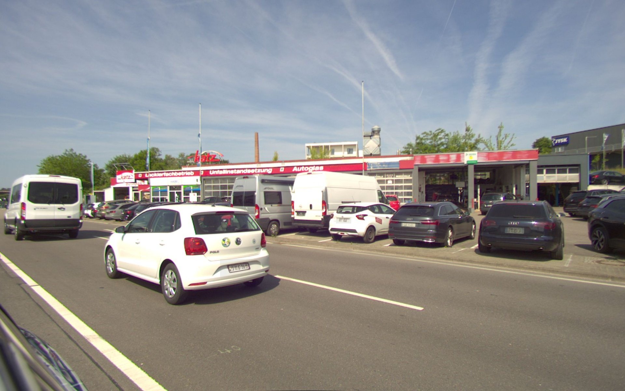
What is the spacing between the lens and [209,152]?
44197mm

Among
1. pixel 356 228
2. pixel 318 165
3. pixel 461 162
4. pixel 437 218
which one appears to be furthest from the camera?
pixel 318 165

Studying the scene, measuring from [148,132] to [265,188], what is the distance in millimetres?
32152

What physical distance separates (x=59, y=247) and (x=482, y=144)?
48179mm

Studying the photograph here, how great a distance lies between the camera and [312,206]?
13.9m

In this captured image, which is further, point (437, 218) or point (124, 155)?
point (124, 155)

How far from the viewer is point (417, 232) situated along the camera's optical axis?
9.94 meters

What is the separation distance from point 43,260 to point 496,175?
144 feet

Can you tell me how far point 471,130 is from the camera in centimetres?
4617

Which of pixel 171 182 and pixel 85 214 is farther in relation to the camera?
pixel 171 182

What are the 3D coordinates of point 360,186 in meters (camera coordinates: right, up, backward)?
(2.51, 0.38, -15.51)

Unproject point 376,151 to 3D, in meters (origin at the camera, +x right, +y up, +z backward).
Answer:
(9.16, 5.54, -43.30)

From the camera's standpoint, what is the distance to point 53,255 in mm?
9314

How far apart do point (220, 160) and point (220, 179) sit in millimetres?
8228

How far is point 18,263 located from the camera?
7.86 m

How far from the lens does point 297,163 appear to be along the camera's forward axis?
39.9m

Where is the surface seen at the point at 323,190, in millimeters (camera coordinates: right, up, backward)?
(651, 160, -13557)

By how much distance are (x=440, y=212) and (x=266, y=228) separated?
7.16 meters

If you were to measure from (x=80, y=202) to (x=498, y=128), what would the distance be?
1960 inches

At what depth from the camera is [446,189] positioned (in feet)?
141

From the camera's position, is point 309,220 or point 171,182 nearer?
point 309,220

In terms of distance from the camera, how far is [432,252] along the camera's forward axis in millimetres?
9238

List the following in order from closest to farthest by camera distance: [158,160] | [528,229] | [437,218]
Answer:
1. [528,229]
2. [437,218]
3. [158,160]
